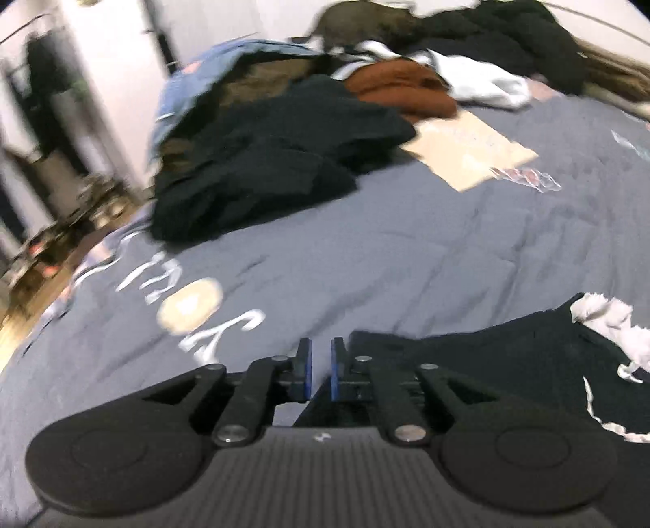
(1) Quick one: depth of point column 427, row 256?
Solution: 253 mm
(2) depth check: point column 236, row 61 vs point column 85, row 339, which is farther
Solution: point column 236, row 61
(3) How far away does point column 488, row 449 sit from the point where this was shot?
Solution: 48 mm
(4) depth from camera for point column 570, row 271
Solution: 206 mm
